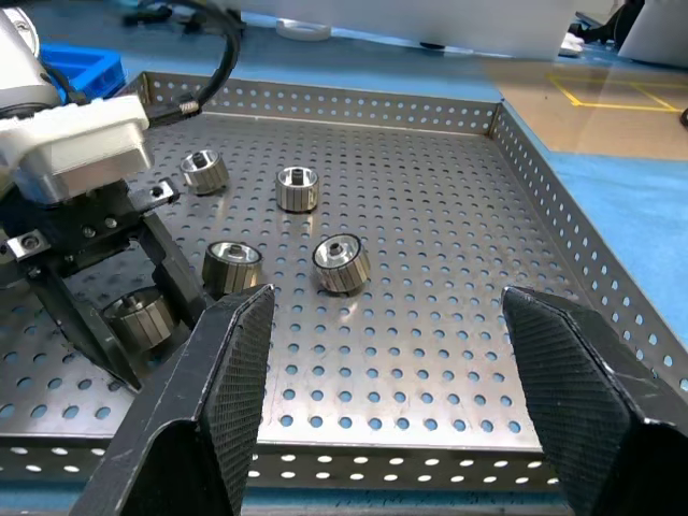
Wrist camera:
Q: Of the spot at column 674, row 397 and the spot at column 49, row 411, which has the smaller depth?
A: Pretty sure it's the spot at column 674, row 397.
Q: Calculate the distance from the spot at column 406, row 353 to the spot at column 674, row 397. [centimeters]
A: Best guess: 19.3 centimeters.
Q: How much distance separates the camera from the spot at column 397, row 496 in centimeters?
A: 19.7 centimeters from the camera.
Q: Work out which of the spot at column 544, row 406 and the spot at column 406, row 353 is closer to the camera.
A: The spot at column 544, row 406, I think.
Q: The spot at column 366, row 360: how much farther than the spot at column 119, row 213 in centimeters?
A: Approximately 3.5 centimeters.
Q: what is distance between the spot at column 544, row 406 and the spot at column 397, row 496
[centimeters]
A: That's roughly 14.2 centimeters.
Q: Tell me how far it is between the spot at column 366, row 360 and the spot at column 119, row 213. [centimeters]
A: My estimate is 15.4 centimeters.
